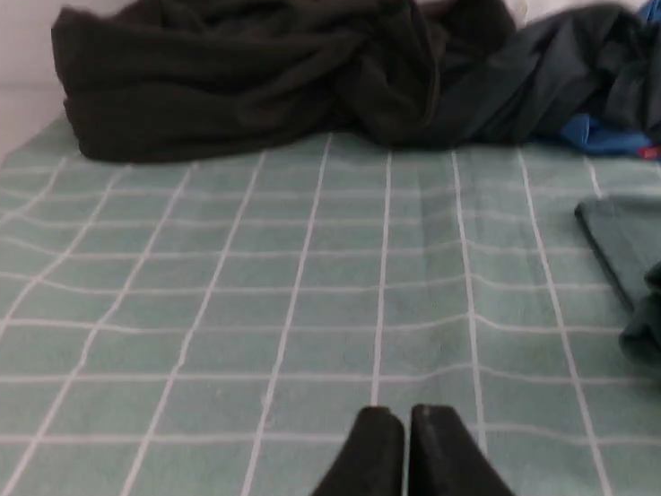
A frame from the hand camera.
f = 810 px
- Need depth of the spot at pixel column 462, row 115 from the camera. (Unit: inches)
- 23 inches
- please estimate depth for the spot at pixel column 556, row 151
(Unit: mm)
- 581 millimetres
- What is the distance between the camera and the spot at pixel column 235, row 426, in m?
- 0.35 metres
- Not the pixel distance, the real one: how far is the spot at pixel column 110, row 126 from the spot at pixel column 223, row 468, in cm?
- 35 centimetres
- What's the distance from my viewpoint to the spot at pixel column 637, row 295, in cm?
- 41 centimetres
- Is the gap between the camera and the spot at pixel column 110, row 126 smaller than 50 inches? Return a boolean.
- true
